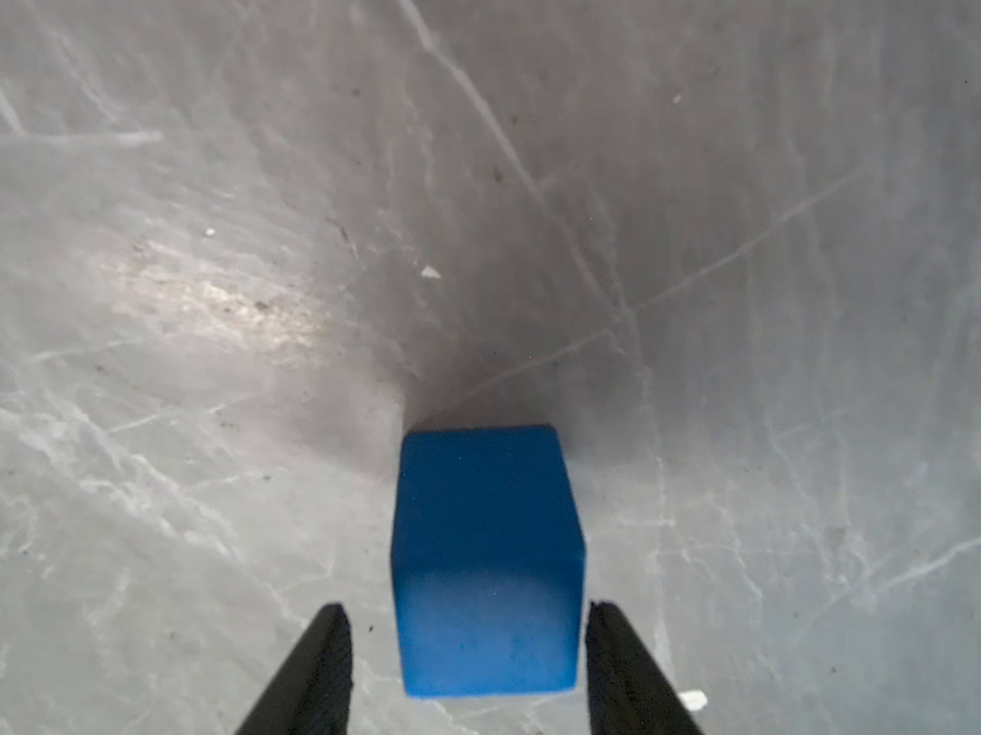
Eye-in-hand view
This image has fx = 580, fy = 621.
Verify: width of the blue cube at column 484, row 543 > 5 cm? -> no
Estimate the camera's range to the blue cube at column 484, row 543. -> 8.8 cm
